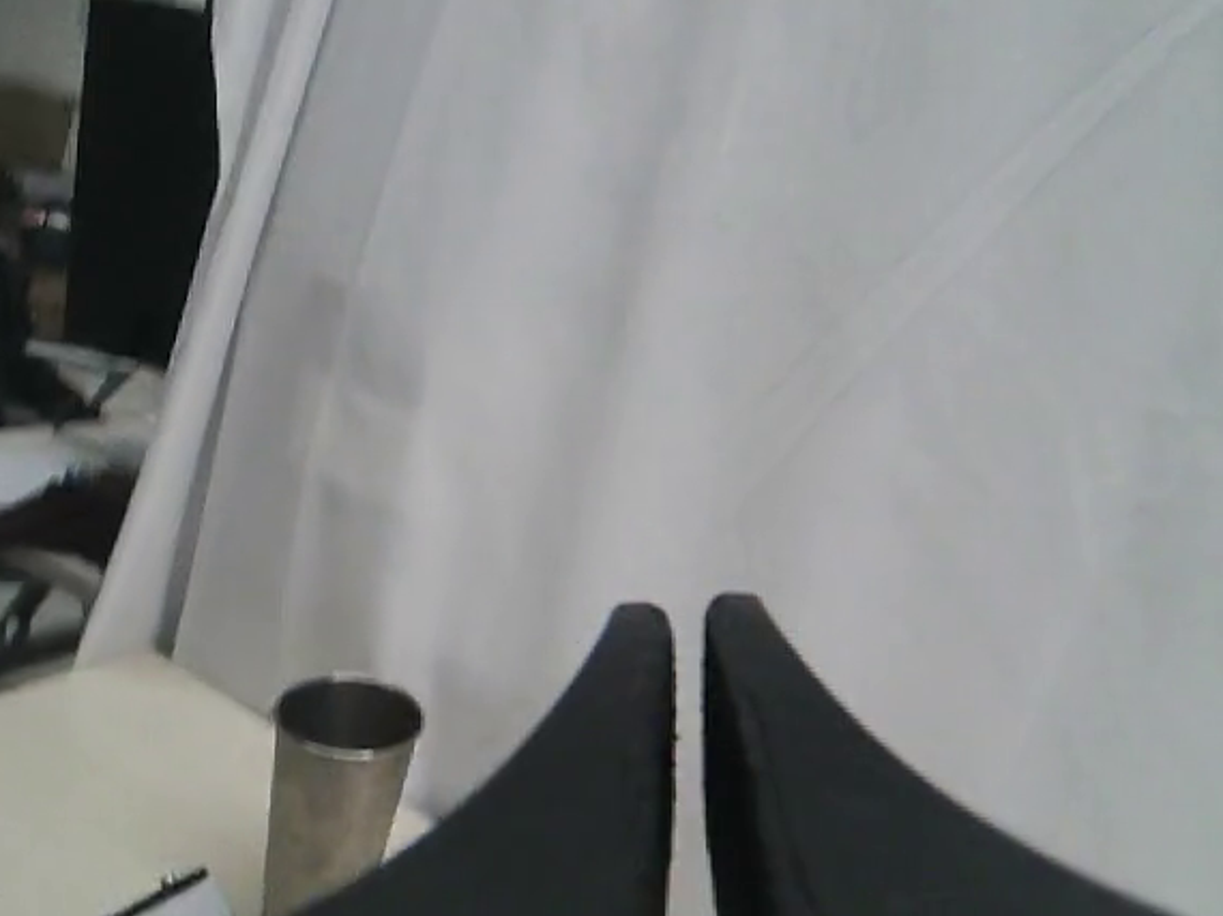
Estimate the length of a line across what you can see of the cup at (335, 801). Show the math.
Actual size ~ 7.5 cm
Edge pixels: (270, 797), (397, 805)
Apparent size = sqrt((397 - 270)**2 + (805 - 797)**2) = 127 px
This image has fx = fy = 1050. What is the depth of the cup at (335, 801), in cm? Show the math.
Depth = focal length * actual size / apparent size = 1050 * 7.5 / 127 = 62.0 cm
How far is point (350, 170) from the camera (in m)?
0.703
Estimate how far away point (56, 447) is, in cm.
117.6
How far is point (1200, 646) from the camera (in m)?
0.551
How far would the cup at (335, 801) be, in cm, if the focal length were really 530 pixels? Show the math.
Depth = focal length * actual size / apparent size = 530 * 7.5 / 127 = 31.3 cm
